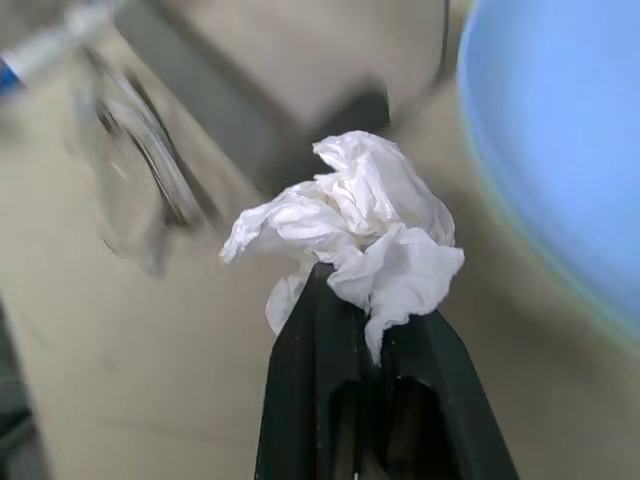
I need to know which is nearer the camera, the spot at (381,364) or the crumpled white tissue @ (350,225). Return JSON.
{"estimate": "spot at (381,364)"}
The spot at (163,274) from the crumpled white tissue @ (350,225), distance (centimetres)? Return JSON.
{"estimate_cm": 8.8}
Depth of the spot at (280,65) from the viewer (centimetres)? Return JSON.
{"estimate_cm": 17.3}
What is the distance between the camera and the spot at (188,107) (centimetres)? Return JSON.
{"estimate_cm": 17.0}
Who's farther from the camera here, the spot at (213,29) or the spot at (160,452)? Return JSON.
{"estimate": "spot at (213,29)"}
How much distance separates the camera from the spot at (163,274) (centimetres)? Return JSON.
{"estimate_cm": 14.6}
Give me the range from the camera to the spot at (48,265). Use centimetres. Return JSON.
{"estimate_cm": 16.2}
